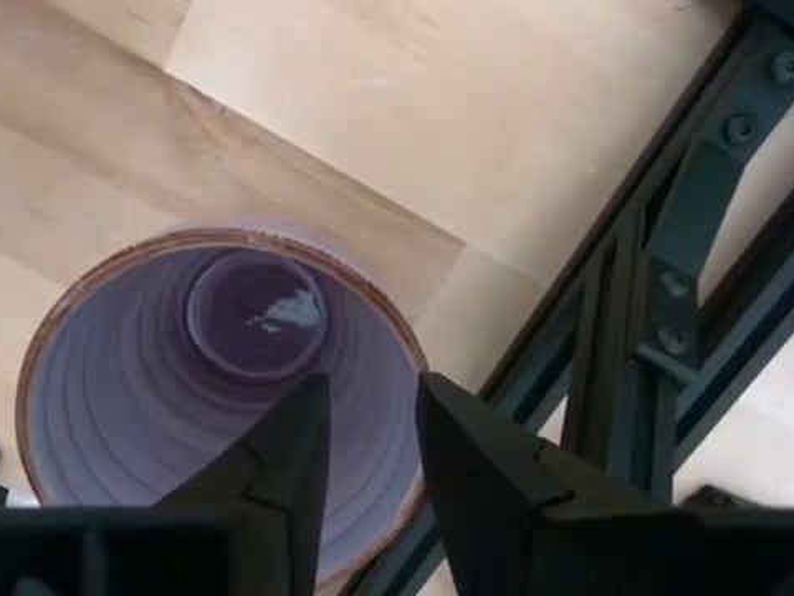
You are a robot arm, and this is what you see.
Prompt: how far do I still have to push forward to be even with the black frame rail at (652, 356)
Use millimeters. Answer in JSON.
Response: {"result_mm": 32}

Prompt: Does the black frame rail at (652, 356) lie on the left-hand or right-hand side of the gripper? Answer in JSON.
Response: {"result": "right"}

